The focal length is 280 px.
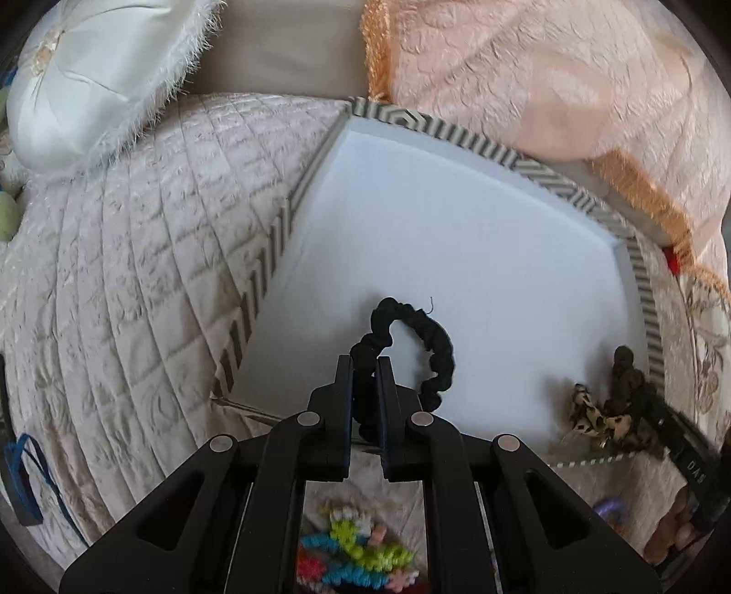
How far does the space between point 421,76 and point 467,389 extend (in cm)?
27.3

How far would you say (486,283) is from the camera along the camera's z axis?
0.17 m

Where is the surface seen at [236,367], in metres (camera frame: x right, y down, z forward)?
(-0.063, 0.034, 0.130)

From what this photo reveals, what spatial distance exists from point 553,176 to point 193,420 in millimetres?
314

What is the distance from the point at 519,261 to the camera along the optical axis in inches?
7.25

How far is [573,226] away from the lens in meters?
0.22

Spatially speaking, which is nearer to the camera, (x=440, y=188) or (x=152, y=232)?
(x=152, y=232)

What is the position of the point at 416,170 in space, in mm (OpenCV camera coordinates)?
(43, -101, 201)

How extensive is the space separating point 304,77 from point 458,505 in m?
0.39

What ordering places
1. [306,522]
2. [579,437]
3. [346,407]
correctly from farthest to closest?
[579,437] → [306,522] → [346,407]

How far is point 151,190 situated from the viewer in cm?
17.0

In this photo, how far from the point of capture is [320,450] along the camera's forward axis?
0.07 m

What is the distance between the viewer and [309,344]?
0.460 feet

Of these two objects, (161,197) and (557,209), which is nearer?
(161,197)

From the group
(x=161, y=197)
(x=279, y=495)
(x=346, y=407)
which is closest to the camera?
(x=279, y=495)

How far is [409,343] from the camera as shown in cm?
14.6

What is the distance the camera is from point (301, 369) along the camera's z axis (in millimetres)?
135

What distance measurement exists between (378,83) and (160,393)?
1.079ft

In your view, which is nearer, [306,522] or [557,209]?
[306,522]

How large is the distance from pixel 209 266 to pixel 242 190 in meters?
0.07

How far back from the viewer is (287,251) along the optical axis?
0.500 feet

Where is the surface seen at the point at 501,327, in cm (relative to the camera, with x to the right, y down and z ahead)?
(8.7, 1.7, 16.0)

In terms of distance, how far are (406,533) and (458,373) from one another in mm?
93
